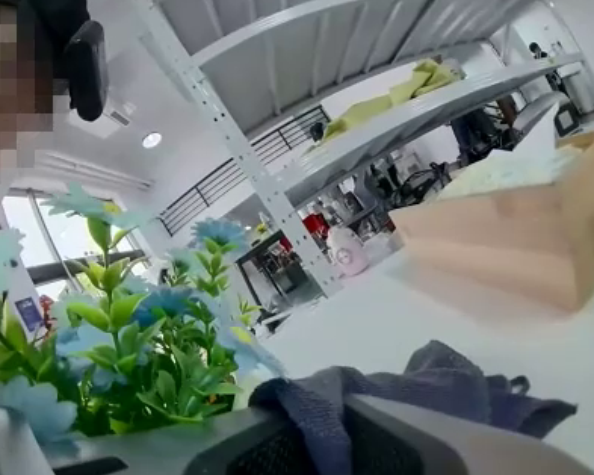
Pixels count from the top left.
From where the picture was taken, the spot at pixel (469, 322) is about 0.134 metres away.
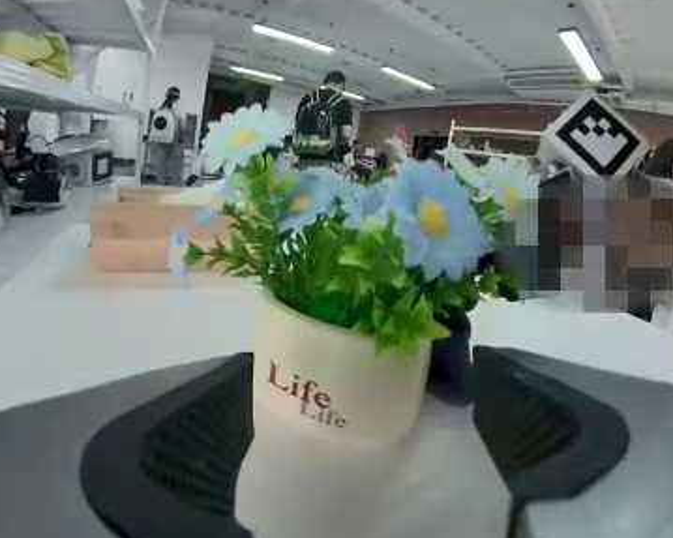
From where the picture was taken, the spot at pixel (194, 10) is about 2.902 metres away.
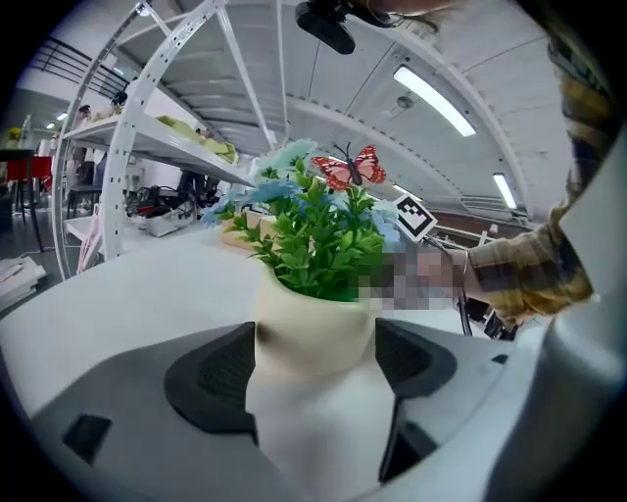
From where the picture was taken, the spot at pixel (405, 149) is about 2.531 metres away.
